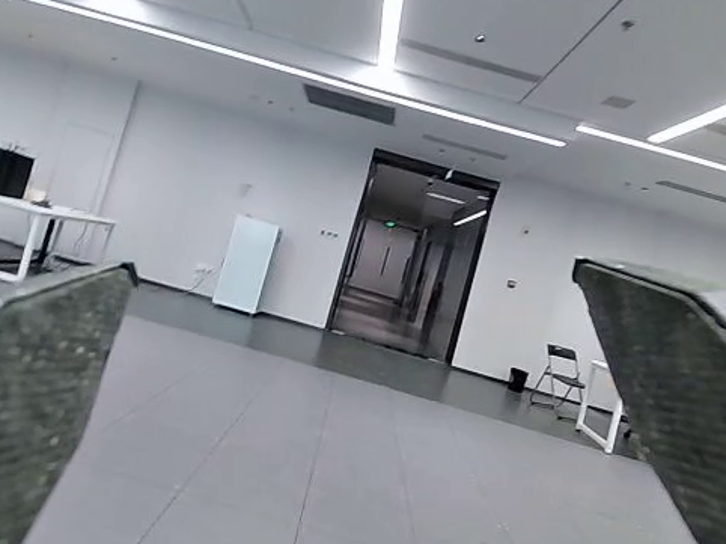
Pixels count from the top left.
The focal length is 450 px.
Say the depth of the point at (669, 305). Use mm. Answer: Estimated at 72 mm.
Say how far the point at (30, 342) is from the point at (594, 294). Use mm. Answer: Approximately 103 mm.
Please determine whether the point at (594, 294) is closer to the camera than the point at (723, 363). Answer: no
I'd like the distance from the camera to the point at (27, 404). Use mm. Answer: It's roughly 79 mm from the lens.
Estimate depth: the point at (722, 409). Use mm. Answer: The depth is 69 mm.
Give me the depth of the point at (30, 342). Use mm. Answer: Maybe 78 mm.
